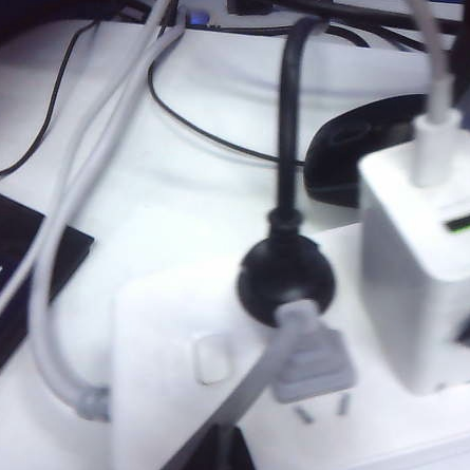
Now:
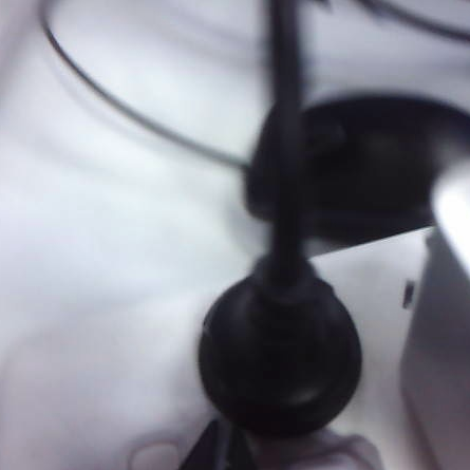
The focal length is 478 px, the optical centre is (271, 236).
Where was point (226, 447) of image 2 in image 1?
on the gripper
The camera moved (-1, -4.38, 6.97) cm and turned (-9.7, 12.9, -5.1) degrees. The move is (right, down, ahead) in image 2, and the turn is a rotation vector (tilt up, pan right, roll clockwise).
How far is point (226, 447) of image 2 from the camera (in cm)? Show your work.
In image 1: it moves with the camera, so can't triangulate
Depth: about 8.7 cm
